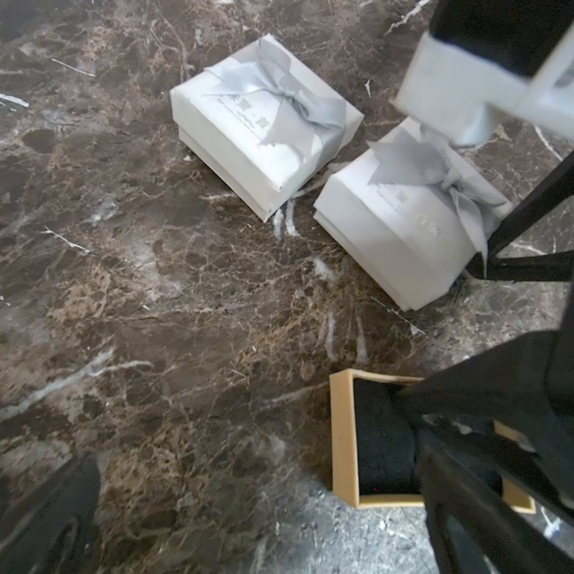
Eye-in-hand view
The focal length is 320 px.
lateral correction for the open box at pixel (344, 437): right
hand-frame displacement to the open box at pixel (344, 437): 1.4 inches to the right, 1.0 inches down and 1.2 inches forward
